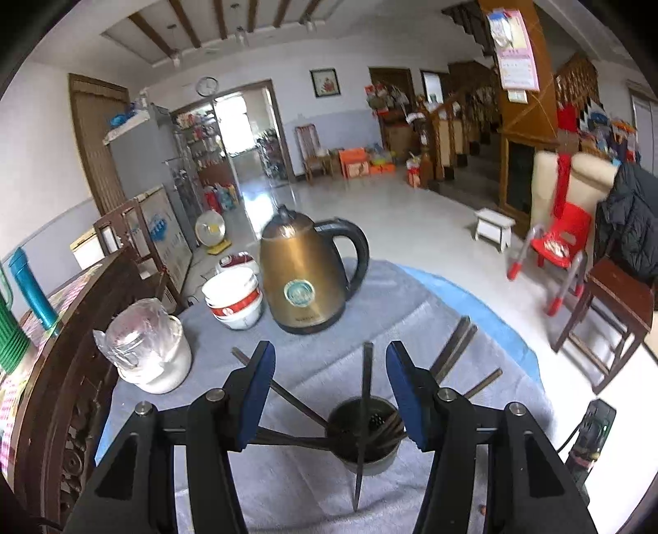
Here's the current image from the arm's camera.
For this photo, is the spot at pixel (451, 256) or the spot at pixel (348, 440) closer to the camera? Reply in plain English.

Between the spot at pixel (348, 440) and the spot at pixel (451, 256), the nearer to the camera turns out to be the spot at pixel (348, 440).

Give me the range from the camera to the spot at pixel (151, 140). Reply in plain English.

The z-distance from the camera to the spot at pixel (151, 140) is 1.858 m.

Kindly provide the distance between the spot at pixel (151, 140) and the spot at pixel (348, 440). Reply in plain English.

Going straight from the spot at pixel (151, 140) to the spot at pixel (348, 440) covers 2.998 m.

